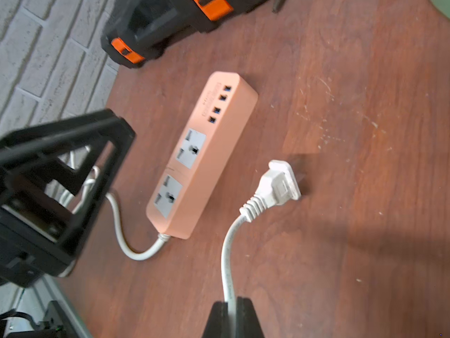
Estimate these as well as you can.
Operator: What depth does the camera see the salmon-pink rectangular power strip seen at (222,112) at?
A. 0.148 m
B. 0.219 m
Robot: B
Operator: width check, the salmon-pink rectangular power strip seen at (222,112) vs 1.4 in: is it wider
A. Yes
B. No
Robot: A
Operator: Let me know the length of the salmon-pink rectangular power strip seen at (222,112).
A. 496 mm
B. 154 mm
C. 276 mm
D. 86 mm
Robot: B
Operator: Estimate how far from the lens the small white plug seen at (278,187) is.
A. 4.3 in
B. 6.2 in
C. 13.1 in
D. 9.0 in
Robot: B
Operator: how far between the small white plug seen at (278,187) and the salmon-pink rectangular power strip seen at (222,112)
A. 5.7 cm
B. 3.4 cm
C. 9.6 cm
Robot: C
